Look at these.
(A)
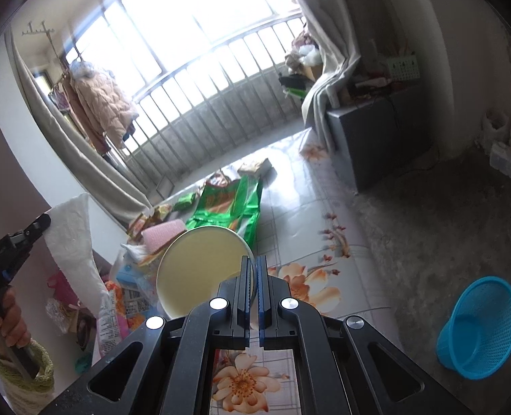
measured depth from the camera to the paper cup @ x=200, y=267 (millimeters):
131
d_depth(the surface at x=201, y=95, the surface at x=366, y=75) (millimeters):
1010
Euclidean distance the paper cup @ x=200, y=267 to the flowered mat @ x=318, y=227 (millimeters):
210
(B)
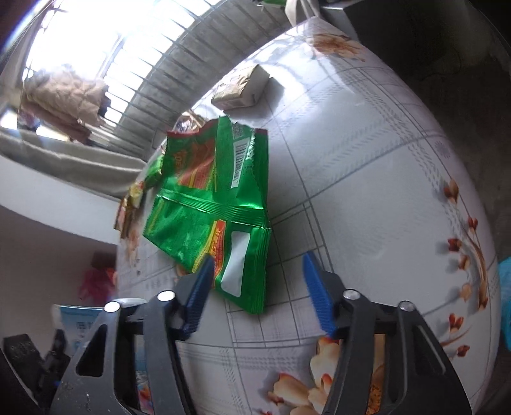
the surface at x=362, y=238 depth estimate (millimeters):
97
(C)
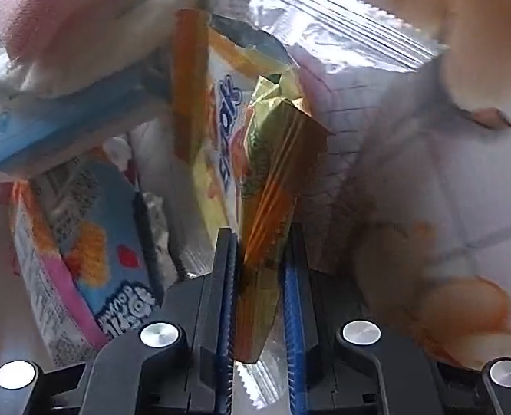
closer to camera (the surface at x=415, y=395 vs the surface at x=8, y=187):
surface at x=415, y=395
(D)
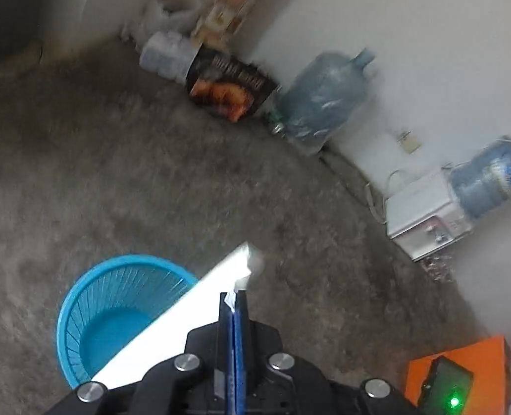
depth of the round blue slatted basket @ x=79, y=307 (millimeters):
360
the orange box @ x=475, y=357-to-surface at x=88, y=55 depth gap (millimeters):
129
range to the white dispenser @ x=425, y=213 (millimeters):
1225
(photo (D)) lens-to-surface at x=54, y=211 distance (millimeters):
561
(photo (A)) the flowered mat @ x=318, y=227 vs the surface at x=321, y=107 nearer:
flowered mat @ x=318, y=227
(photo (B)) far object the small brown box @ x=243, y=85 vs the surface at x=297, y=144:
small brown box @ x=243, y=85
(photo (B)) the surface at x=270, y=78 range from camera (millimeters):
194
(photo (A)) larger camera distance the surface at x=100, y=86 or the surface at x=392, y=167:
surface at x=100, y=86
